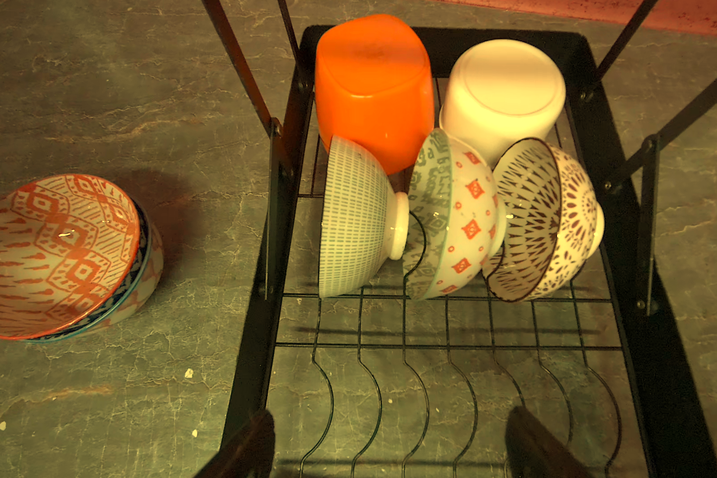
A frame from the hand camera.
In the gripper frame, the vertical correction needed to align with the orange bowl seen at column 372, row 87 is 9.1 cm up.
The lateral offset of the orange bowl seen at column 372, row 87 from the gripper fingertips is 0.8 cm to the left.
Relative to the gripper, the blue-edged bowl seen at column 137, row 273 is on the left.
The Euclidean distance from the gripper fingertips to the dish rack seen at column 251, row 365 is 13.9 cm.
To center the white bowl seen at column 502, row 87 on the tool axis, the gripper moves 10.2 cm to the right and 9.1 cm up.
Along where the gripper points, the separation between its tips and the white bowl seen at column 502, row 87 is 22.8 cm.
